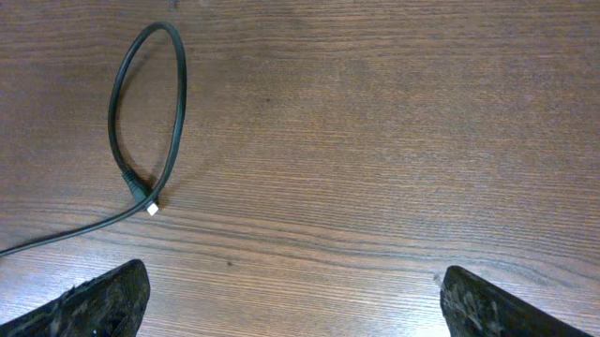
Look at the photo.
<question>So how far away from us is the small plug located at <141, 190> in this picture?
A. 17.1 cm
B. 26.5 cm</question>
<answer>B</answer>
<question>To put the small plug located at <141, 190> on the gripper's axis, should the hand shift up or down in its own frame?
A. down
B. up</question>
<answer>A</answer>
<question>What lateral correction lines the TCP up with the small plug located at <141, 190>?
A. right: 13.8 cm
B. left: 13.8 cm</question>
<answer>B</answer>
